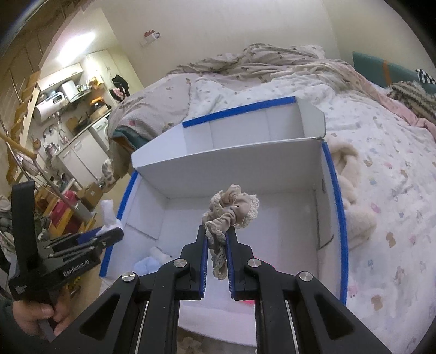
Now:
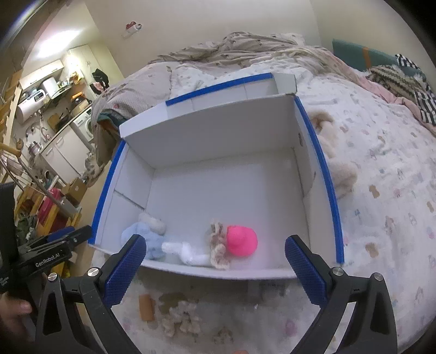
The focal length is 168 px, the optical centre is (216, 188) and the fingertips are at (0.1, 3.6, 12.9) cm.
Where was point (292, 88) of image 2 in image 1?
[320, 128]
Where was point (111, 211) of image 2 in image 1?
[123, 244]
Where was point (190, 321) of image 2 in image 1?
[193, 353]
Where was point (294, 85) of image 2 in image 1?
[323, 125]
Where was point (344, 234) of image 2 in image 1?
[353, 284]
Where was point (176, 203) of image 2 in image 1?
[188, 240]
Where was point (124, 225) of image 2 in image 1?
[135, 257]
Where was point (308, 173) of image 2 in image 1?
[327, 226]
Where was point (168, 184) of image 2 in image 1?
[181, 217]
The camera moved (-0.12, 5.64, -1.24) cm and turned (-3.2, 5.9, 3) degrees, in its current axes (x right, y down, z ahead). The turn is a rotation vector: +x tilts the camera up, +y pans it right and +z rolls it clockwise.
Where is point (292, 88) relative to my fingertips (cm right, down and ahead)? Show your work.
In image 1: (320, 128)
Lens distortion: too large to triangulate
Depth ≈ 21.5 cm
Right of the camera ≈ 12.2 cm
Down from the camera ≈ -16.3 cm
From the fingertips = (right, down, depth) - fingertips = (12.2, -16.3, 21.5) - (0.1, 3.6, 12.9) = (12.1, -19.9, 8.6) cm
Would closing now pinch that exact spot? no
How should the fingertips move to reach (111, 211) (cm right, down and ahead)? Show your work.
In image 1: (123, 244)
Lens distortion: too large to triangulate
Depth ≈ 25.5 cm
Right of the camera ≈ -18.9 cm
Down from the camera ≈ 4.1 cm
From the fingertips = (right, down, depth) - fingertips = (-18.9, 4.1, 25.5) - (0.1, 3.6, 12.9) = (-19.0, 0.5, 12.6) cm
Would closing now pinch that exact spot? no
